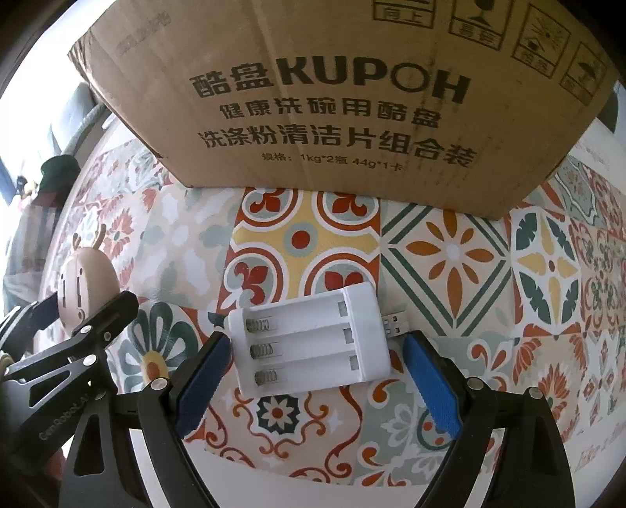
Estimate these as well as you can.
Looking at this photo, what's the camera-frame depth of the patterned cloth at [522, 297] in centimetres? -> 11.1
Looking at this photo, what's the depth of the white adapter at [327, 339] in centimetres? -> 11.1
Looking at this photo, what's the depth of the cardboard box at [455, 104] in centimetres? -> 6.1
